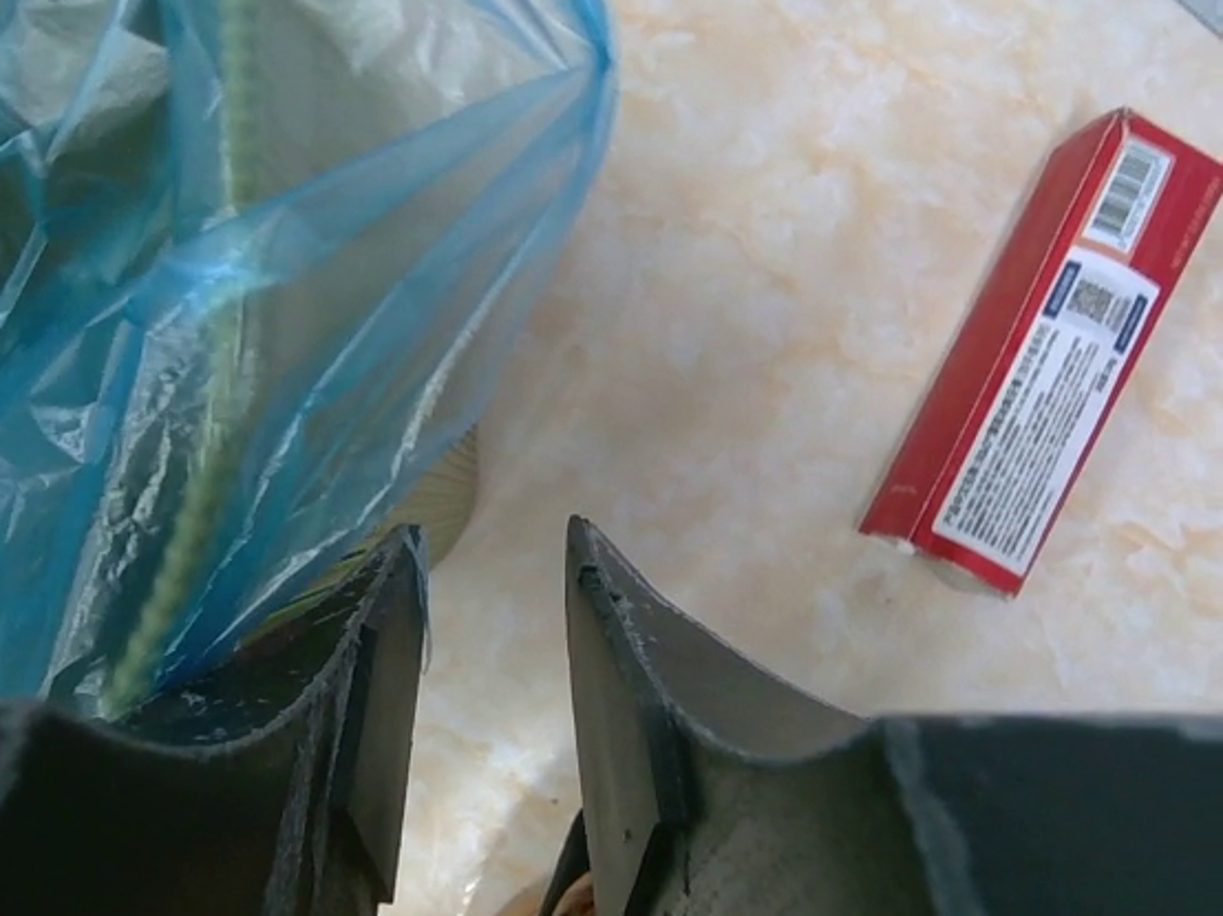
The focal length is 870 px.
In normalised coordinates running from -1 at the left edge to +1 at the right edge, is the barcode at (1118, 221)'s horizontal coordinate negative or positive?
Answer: positive
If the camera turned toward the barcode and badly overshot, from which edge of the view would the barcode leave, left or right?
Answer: left
